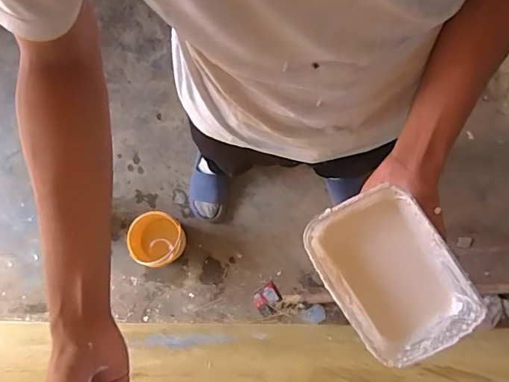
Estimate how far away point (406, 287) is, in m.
0.448
